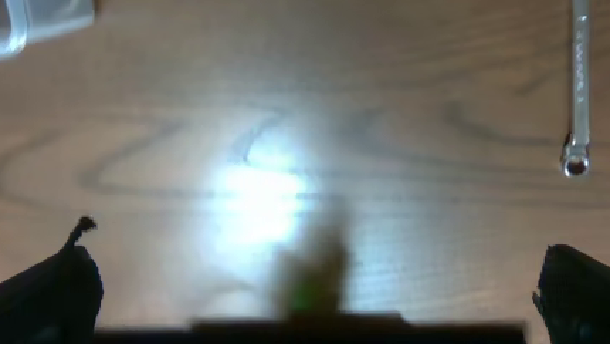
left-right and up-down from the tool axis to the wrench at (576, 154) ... 19.1 centimetres right; 9.6 centimetres down.
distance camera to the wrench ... 33.7 centimetres.
